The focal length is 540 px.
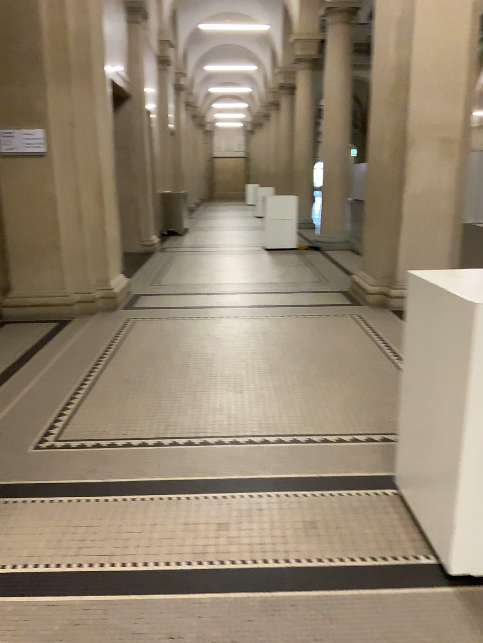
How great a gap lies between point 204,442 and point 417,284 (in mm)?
1431

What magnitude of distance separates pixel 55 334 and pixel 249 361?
1927 millimetres

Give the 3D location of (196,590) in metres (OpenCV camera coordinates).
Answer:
(-0.16, 0.93, 1.85)

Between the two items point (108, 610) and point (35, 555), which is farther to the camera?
point (35, 555)

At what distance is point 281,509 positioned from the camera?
89.9 inches

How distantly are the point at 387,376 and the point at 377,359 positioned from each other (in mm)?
365

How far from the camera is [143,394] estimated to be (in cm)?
352

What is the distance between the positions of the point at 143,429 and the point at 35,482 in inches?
26.8

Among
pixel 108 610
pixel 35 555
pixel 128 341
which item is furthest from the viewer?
pixel 128 341

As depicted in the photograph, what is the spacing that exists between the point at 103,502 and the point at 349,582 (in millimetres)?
1100

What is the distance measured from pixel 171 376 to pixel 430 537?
86.9 inches

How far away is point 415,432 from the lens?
2156 mm

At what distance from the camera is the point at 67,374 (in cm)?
389

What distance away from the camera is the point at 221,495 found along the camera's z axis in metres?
2.40

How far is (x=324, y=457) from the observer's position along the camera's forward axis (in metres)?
2.70

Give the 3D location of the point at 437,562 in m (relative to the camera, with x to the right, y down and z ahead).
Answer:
(0.71, 0.89, 1.96)

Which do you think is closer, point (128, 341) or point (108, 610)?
point (108, 610)

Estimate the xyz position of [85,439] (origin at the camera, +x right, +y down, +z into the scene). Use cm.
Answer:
(-85, 65, 291)

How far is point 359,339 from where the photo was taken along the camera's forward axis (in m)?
4.56

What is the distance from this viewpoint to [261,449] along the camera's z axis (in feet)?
9.14

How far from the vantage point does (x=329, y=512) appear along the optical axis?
7.41ft

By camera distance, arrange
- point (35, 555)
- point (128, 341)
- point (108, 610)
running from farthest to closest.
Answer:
point (128, 341) > point (35, 555) > point (108, 610)

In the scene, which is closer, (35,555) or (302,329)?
(35,555)
